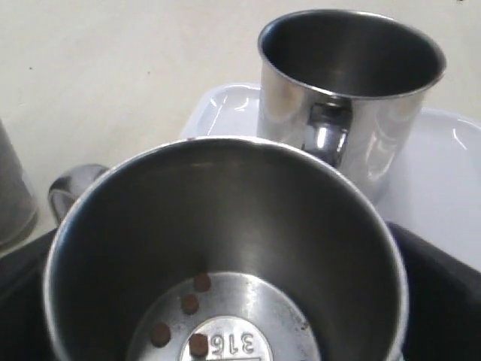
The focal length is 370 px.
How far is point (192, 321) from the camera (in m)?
0.11
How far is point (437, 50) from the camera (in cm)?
16.7
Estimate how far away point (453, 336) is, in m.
0.07
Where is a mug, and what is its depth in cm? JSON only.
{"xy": [348, 75], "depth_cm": 20.9}
